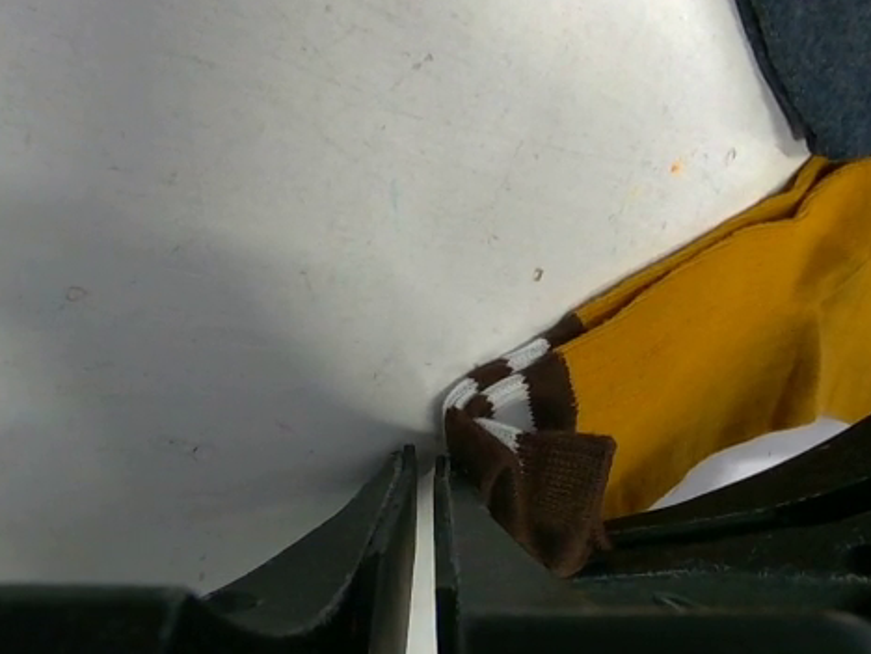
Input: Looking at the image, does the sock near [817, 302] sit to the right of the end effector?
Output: Yep.
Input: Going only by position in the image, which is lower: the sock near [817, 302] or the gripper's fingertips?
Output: In the image, the gripper's fingertips appear lower than the sock near [817, 302].
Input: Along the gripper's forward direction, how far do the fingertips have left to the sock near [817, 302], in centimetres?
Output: 8.5 cm more.
